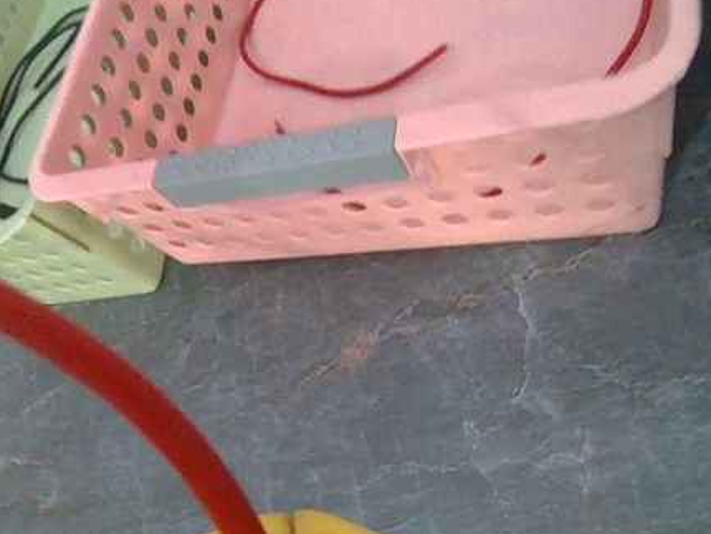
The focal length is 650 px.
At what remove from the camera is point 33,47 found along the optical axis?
437mm

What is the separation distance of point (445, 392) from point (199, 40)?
0.210m

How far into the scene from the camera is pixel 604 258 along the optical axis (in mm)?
215

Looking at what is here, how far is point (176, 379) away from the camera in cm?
27.0

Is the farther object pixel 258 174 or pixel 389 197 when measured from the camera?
pixel 389 197

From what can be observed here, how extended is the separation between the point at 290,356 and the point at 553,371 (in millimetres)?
98

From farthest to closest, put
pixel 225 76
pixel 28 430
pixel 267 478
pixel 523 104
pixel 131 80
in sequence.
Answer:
pixel 225 76
pixel 28 430
pixel 131 80
pixel 267 478
pixel 523 104

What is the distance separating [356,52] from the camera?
302 mm

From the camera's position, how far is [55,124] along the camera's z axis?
0.235 m

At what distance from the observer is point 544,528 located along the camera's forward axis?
188 millimetres

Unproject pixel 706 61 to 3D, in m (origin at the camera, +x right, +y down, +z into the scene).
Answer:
(0.117, -0.069, 0.231)

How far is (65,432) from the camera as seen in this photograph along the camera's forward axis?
0.285 meters

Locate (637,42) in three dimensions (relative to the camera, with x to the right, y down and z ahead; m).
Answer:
(0.096, -0.077, 0.235)

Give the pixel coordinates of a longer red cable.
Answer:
[90,356]

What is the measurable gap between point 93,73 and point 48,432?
6.49 inches

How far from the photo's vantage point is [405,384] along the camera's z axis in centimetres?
22.5

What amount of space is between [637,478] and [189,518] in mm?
156

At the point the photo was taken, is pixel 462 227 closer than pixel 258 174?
No
